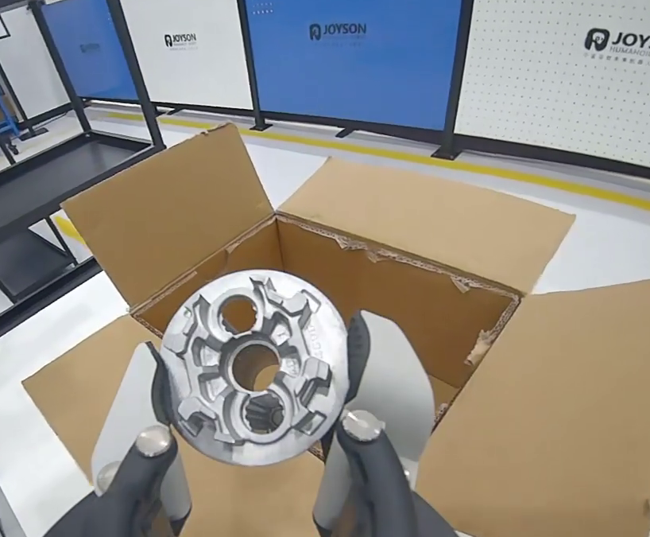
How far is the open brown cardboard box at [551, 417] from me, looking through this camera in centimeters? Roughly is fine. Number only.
24
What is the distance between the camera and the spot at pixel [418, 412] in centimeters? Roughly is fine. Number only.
10
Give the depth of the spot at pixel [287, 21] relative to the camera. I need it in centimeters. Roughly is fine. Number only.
263
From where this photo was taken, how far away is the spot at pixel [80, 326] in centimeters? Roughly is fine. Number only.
59
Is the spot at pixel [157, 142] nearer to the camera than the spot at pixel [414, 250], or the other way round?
spot at pixel [414, 250]
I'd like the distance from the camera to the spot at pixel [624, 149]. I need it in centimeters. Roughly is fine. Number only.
204
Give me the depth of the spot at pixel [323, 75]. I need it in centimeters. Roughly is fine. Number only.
270
